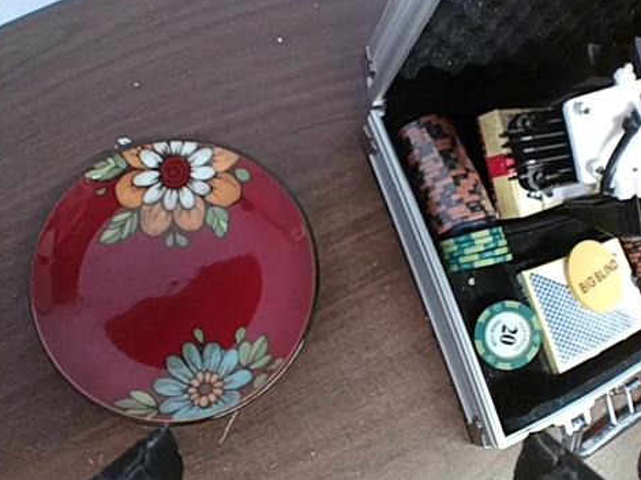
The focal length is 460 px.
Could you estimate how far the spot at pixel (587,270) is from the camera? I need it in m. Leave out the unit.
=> 0.250
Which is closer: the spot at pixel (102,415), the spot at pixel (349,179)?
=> spot at pixel (102,415)
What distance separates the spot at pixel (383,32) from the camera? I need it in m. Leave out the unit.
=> 0.227
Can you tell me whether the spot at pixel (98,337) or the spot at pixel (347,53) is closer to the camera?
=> spot at pixel (98,337)
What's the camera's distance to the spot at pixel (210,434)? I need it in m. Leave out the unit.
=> 0.219
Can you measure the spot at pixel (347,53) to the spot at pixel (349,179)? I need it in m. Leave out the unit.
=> 0.109
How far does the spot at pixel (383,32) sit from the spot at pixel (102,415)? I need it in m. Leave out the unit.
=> 0.253
